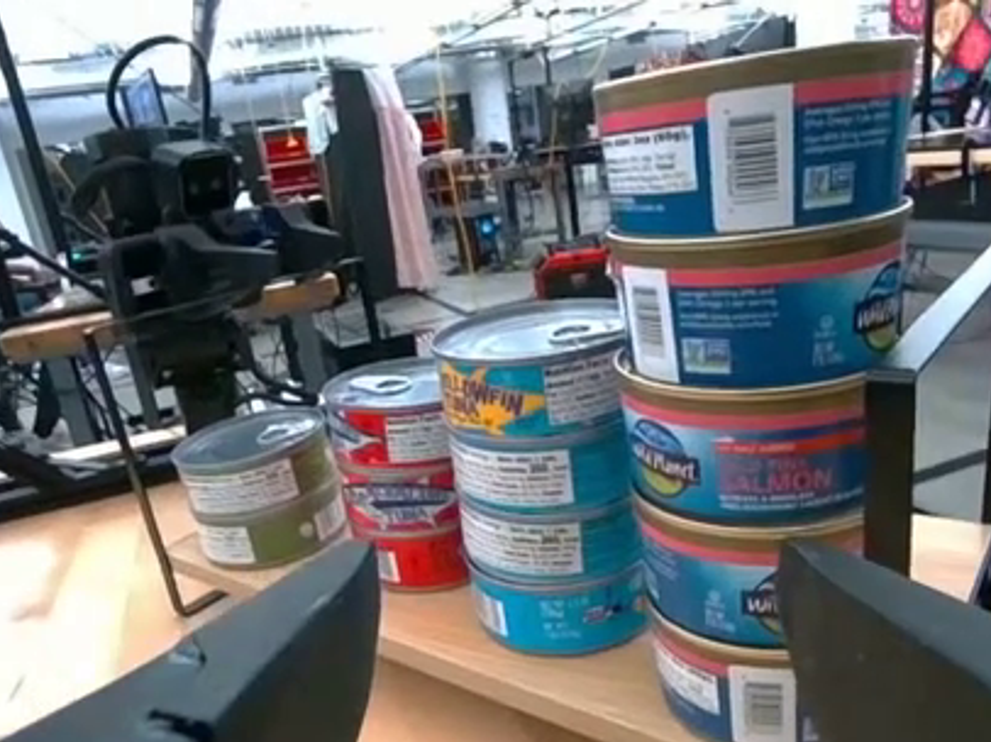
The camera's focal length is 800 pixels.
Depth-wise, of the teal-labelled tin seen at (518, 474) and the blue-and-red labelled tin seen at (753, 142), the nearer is the blue-and-red labelled tin.
